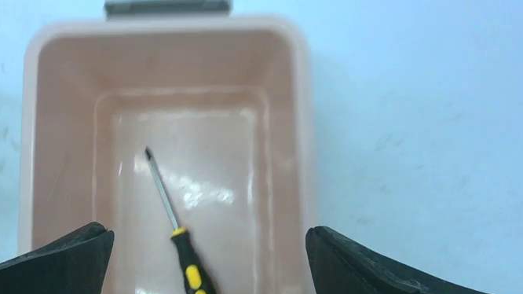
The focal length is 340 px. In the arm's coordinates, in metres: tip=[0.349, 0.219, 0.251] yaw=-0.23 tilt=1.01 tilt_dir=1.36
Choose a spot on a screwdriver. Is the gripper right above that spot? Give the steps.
Screwdriver: pixel (186, 259)
Spot straight below the gripper: (216, 232)
Error right in the image ≈ -0.031 m
Error up in the image ≈ -0.028 m
Image right, in the arm's axes = (cos(yaw), sin(yaw)) = (cos(-0.23), sin(-0.23)) = (0.974, -0.228)
Image up, in the arm's axes = (-sin(yaw), cos(yaw)) = (0.228, 0.974)
Move = error right × image right + error up × image up = -0.031 × (0.974, -0.228) + (-0.028) × (0.228, 0.974) = (-0.037, -0.020) m
New position = tip + move = (0.349, 0.219) + (-0.037, -0.020) = (0.312, 0.199) m
Distance to move = √((-0.037)² + (-0.020)²) = 0.042 m
Lined up (within 0.02 m)? 0.042 ≥ 0.02, so no
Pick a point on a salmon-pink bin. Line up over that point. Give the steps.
Salmon-pink bin: pixel (29, 158)
Spot straight below the gripper: (216, 232)
Error right in the image ≈ -0.136 m
Error up in the image ≈ 0.053 m
Image right, in the arm's axes = (cos(yaw), sin(yaw)) = (cos(-0.23), sin(-0.23)) = (0.974, -0.228)
Image up, in the arm's axes = (-sin(yaw), cos(yaw)) = (0.228, 0.974)
Move = error right × image right + error up × image up = -0.136 × (0.974, -0.228) + 0.053 × (0.228, 0.974) = (-0.120, 0.083) m
New position = tip + move = (0.349, 0.219) + (-0.120, 0.083) = (0.229, 0.302) m
Distance to move = √((-0.120)² + 0.083²) = 0.146 m
Lined up already (within 0.02 m)? 0.146 ≥ 0.02, so no
